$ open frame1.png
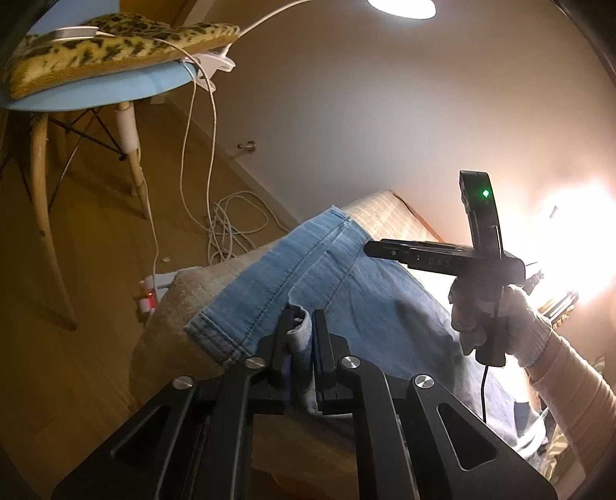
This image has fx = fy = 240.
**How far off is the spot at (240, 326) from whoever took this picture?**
About 12.8 cm

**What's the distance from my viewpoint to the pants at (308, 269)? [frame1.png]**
About 18.9 cm

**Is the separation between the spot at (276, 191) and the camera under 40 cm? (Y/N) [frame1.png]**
N

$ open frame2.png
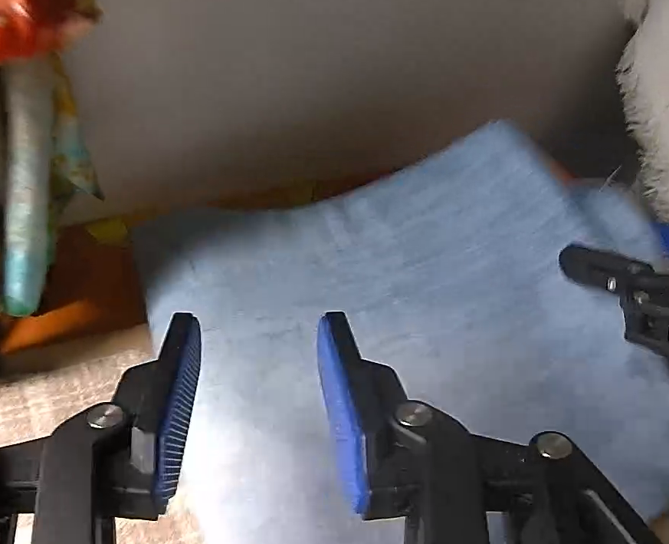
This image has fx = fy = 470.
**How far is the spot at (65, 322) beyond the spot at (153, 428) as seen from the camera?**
About 11.4 cm

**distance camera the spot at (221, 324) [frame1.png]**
About 12.0 cm

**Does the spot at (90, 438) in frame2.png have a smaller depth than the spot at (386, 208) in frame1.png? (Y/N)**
Y

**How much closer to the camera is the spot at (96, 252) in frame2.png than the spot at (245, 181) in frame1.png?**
62.8 cm

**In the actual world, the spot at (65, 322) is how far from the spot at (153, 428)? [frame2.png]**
About 14.5 cm

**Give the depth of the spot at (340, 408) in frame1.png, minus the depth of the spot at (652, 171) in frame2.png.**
-28.0 cm

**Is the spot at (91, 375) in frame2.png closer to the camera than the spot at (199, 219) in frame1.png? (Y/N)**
Y

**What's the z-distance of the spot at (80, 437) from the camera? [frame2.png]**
About 6.9 cm

